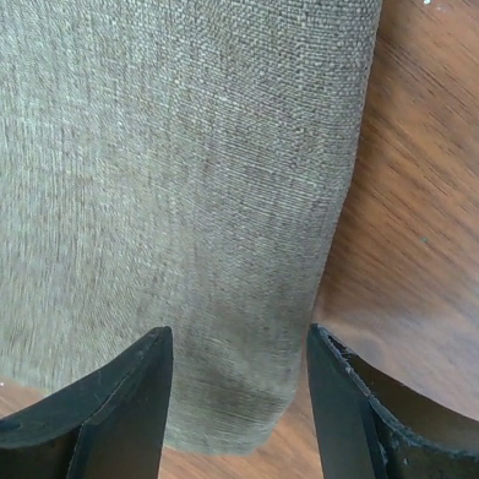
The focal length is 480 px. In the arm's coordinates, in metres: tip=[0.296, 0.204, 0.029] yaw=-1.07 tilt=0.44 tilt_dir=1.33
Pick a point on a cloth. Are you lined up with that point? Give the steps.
Cloth: at (87, 161)
Spot straight below the gripper: (244, 324)
Error right in the image ≈ -0.052 m
Error up in the image ≈ 0.047 m
Image right, in the arm's axes = (cos(yaw), sin(yaw)) = (cos(-1.07), sin(-1.07)) = (0.480, -0.877)
Image up, in the arm's axes = (-sin(yaw), cos(yaw)) = (0.877, 0.480)
Move = error right * image right + error up * image up = -0.052 * (0.480, -0.877) + 0.047 * (0.877, 0.480) = (0.016, 0.068) m
Goal = tip + move = (0.296, 0.204) + (0.016, 0.068) = (0.312, 0.272) m
Distance to move = sqrt(0.016^2 + 0.068^2) = 0.070 m
Lined up (within 0.02 m)? 0.070 >= 0.02, so no
